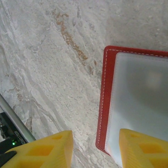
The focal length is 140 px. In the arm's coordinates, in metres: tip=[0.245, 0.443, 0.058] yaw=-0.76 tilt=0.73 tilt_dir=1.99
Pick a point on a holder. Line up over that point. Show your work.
Holder: pixel (103, 105)
Where the gripper would land: (117, 121)
Gap right in the picture ≈ -0.018 m
Gap up in the picture ≈ 0.009 m
Picture right, in the arm's axes = (cos(yaw), sin(yaw)) = (cos(-0.76), sin(-0.76)) = (0.725, -0.689)
Picture up, in the arm's axes = (-sin(yaw), cos(yaw)) = (0.689, 0.725)
Move = gap right × picture right + gap up × picture up = -0.018 × (0.725, -0.689) + 0.009 × (0.689, 0.725) = (-0.007, 0.019) m
New position = tip + move = (0.245, 0.443) + (-0.007, 0.019) = (0.238, 0.462) m
Length of the move = √((-0.007)² + 0.019²) = 0.02025 m
Lined up already (within 0.02 m)? 0.02025 ≥ 0.02, so no
